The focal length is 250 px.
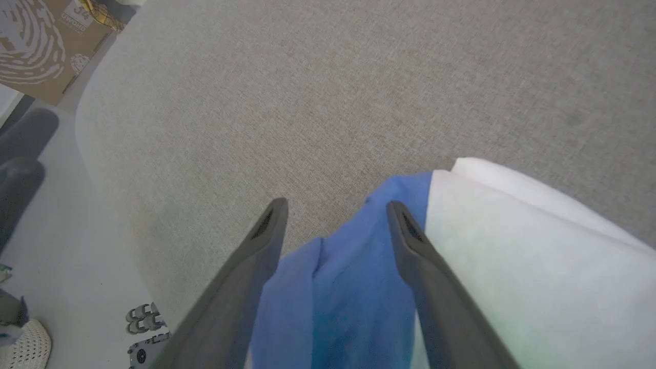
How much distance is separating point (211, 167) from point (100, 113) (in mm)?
214

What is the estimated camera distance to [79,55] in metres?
0.903

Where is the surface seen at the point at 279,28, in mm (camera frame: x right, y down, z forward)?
(-39, -127, 204)

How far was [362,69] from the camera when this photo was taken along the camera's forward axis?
0.165m

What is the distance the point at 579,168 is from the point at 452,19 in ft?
0.366

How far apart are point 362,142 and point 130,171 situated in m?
0.220

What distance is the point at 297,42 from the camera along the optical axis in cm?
19.2

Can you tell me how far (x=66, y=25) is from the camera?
2.714 feet

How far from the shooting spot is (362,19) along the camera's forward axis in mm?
178

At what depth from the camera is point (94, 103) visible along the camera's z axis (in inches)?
11.81

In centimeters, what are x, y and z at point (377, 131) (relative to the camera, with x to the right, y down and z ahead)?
(3.0, -3.1, 14.9)

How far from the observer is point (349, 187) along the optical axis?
0.146 meters

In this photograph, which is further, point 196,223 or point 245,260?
point 196,223

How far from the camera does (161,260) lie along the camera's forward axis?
0.614 feet

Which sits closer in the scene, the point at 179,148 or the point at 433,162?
the point at 433,162

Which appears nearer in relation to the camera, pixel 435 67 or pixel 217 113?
pixel 435 67

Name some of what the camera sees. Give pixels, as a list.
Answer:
- blue sleeve [353,277]

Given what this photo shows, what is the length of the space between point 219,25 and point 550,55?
26.1 centimetres
